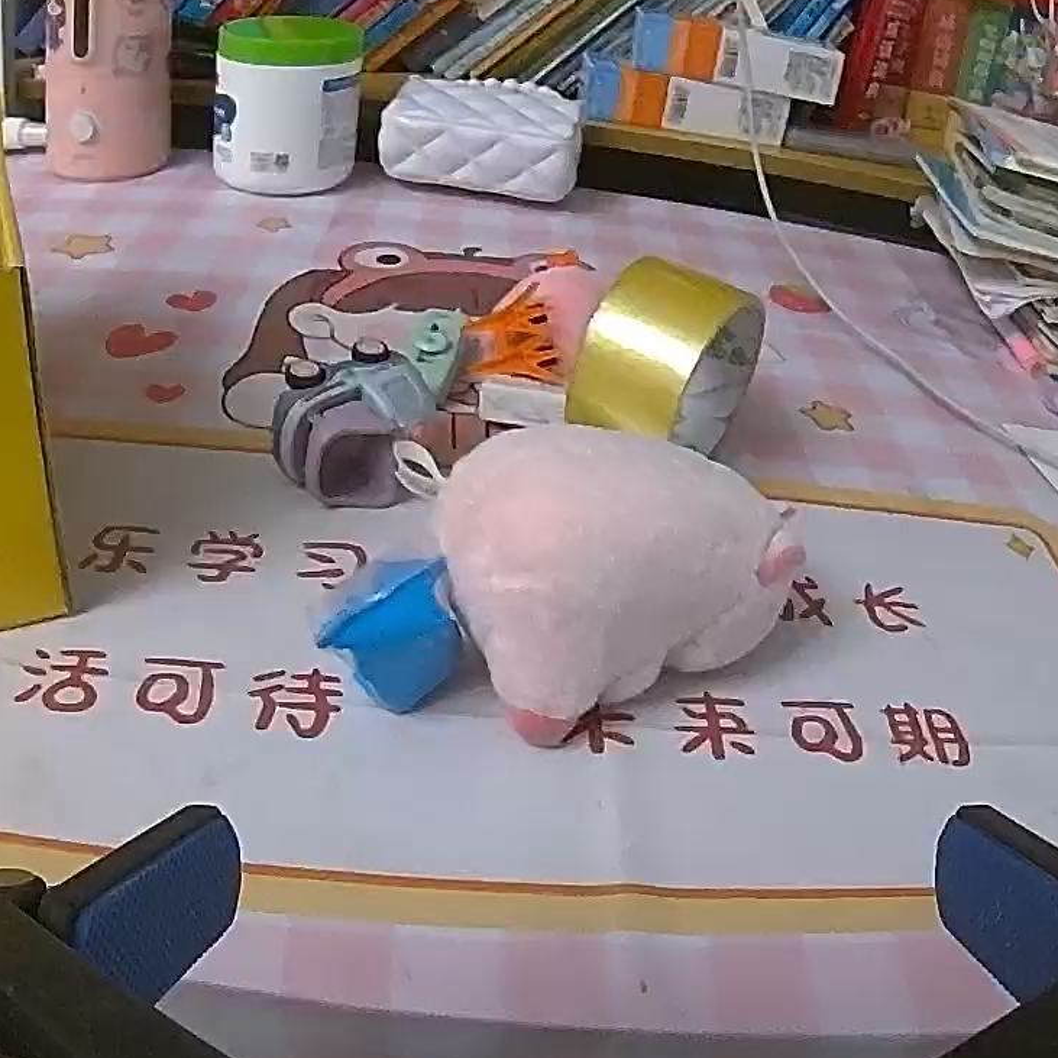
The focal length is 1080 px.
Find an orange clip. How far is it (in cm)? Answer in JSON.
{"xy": [511, 342], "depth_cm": 43.7}
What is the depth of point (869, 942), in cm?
26.7
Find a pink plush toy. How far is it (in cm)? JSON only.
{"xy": [605, 582], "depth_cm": 28.2}
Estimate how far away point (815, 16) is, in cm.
71.1
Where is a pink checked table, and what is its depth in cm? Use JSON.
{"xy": [911, 986], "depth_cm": 25.7}
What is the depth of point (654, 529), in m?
0.288
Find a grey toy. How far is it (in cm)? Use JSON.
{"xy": [339, 436], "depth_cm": 35.7}
